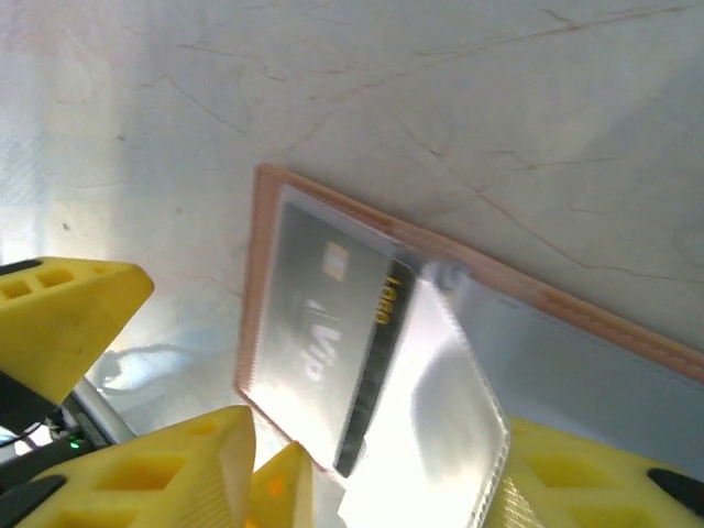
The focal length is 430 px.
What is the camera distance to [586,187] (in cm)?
9.4

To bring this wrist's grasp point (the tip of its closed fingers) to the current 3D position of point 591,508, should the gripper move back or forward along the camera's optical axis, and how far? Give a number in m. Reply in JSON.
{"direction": "back", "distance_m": 0.035}

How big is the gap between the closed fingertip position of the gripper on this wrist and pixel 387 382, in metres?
0.046

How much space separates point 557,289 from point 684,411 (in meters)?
0.035

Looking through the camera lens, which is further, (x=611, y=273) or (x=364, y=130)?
(x=364, y=130)

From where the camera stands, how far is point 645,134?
0.280 ft

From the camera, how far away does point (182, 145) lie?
0.193 m

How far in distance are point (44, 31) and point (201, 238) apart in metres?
0.197

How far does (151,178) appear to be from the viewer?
21.7cm

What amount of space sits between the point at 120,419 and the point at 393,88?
0.314m

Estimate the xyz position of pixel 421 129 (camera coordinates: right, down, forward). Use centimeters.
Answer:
(2.0, -3.7, 11.7)

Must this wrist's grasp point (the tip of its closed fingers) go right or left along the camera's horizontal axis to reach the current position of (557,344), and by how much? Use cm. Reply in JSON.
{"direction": "right", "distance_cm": 5.0}

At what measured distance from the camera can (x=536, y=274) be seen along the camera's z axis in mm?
104

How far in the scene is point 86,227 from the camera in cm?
28.7

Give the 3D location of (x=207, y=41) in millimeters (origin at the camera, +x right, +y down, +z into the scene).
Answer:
(-55, -88, 168)

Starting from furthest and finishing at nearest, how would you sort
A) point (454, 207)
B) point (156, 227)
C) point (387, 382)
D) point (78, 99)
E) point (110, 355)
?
point (110, 355) > point (78, 99) > point (156, 227) > point (387, 382) > point (454, 207)

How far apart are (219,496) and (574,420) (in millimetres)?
84

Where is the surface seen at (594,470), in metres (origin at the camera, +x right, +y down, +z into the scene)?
(0.039, 0.032, 0.067)

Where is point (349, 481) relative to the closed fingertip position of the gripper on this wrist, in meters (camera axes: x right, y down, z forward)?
(-0.001, 0.045, 0.068)

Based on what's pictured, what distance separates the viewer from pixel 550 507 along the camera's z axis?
56mm

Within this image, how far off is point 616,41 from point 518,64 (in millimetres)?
19

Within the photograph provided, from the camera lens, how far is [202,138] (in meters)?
0.182

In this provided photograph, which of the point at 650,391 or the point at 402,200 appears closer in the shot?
the point at 650,391

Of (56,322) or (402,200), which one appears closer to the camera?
(402,200)

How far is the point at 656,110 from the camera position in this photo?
8.4 cm

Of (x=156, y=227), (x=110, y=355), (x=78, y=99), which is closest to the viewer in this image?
(x=156, y=227)

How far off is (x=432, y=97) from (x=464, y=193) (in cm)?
2.6
